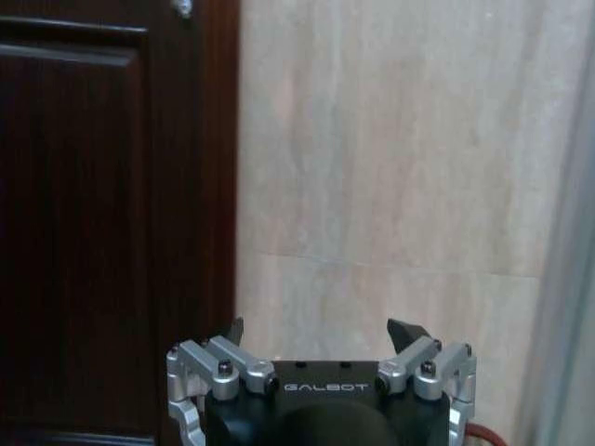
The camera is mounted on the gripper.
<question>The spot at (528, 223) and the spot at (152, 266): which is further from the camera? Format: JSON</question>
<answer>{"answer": "spot at (152, 266)"}</answer>
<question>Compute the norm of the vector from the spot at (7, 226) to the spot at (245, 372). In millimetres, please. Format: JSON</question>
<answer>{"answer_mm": 695}</answer>
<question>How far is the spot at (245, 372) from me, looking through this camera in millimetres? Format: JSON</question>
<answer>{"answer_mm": 131}</answer>
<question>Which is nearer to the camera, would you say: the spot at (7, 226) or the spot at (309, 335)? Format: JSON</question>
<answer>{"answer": "spot at (309, 335)"}</answer>
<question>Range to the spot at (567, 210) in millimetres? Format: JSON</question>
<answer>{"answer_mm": 451}</answer>
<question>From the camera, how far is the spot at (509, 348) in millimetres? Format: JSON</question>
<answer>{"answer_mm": 486}</answer>
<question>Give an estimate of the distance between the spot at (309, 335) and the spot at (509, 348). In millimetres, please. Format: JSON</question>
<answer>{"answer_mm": 326}</answer>
